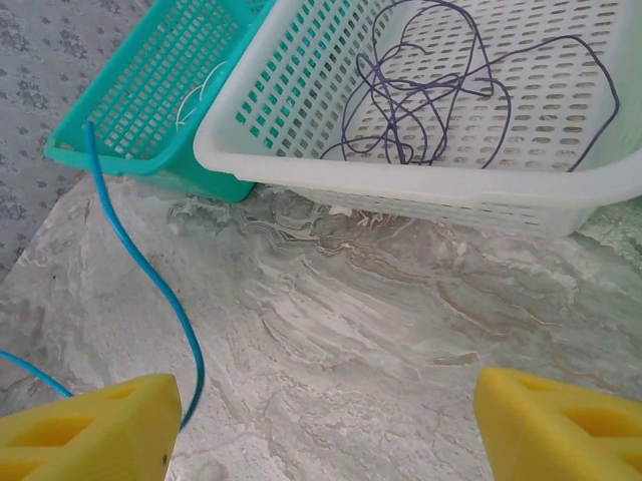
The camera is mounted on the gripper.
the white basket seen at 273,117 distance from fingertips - 9.8 in
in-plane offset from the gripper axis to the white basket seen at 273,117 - 1.5 in left, 1.2 in up
